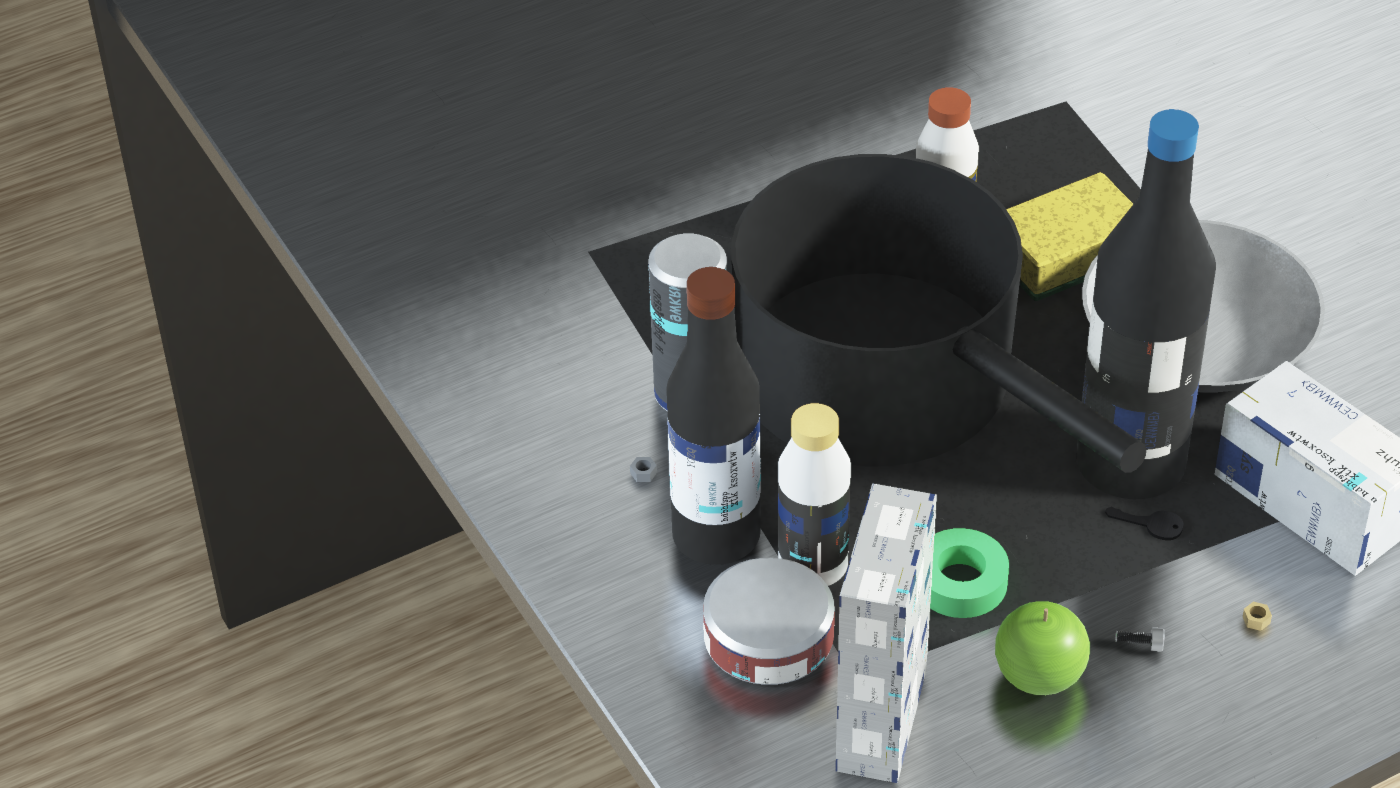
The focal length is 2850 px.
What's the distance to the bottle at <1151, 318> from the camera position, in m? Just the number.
1.82
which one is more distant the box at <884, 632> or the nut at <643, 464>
nut
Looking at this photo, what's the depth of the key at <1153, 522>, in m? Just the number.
1.93
